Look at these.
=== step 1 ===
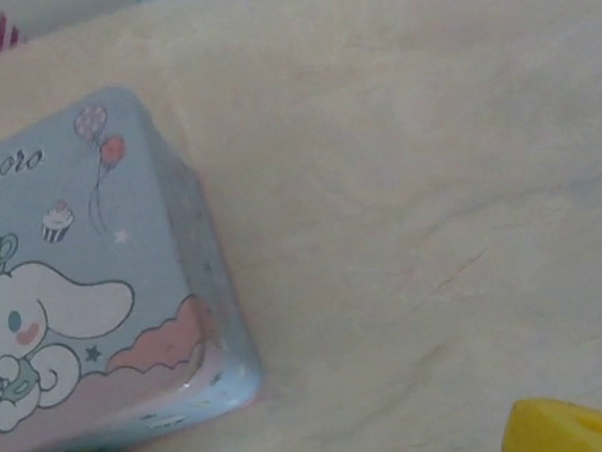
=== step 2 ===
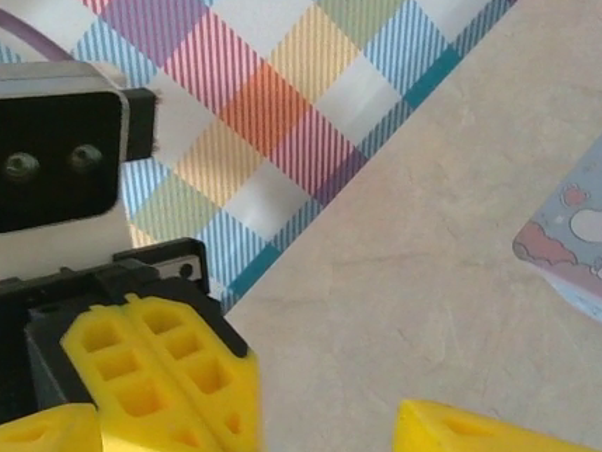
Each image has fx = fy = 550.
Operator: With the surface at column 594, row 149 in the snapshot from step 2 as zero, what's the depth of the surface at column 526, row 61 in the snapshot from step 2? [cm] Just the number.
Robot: 21.3
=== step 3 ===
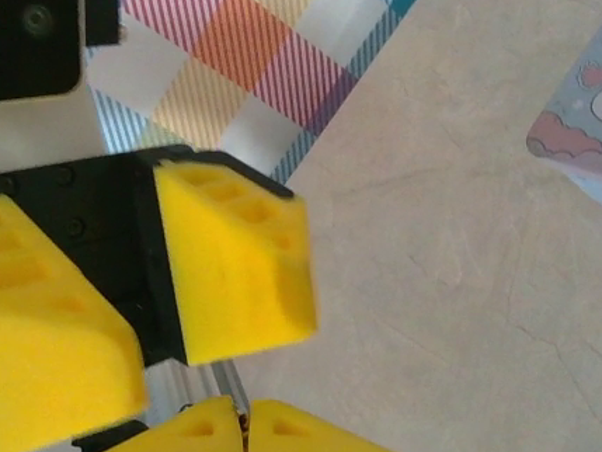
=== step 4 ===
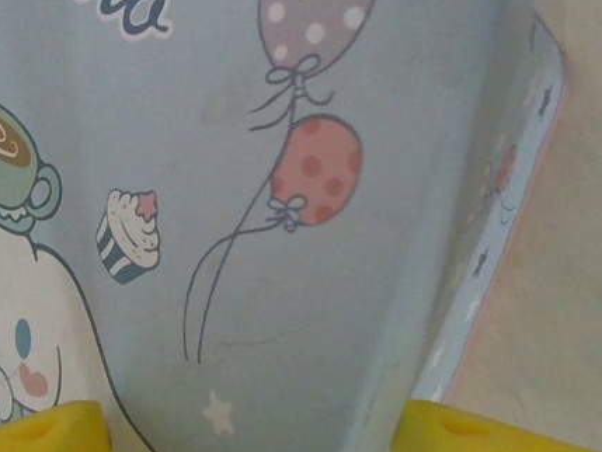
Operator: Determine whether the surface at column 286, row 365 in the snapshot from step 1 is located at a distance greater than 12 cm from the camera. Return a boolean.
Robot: True
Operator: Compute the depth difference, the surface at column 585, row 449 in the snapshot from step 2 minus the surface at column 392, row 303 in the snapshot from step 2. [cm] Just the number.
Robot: -44.6
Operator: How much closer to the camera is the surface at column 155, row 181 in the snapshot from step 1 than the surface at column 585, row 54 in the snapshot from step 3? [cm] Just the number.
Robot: 12.2
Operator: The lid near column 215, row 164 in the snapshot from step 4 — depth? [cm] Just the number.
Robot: 7.9
